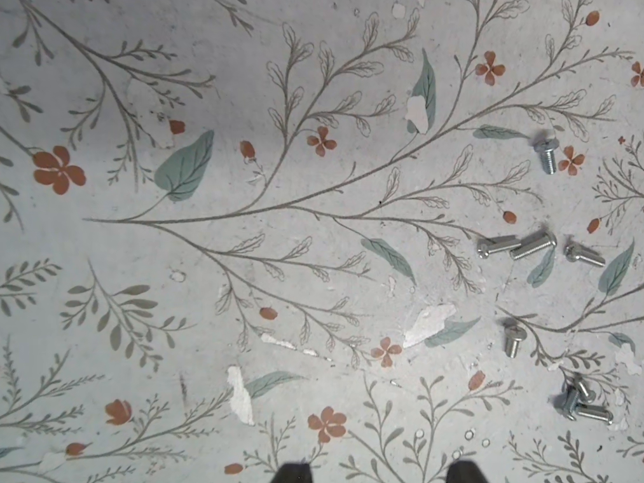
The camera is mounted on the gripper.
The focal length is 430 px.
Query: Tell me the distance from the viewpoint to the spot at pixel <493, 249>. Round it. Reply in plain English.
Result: Approximately 20cm.
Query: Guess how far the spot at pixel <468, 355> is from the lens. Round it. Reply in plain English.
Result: The camera is 21cm from the spot at pixel <468, 355>.
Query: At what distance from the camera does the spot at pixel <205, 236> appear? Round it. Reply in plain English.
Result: The spot at pixel <205, 236> sits about 20cm away.
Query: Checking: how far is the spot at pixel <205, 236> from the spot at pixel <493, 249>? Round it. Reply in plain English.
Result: 13cm or so.
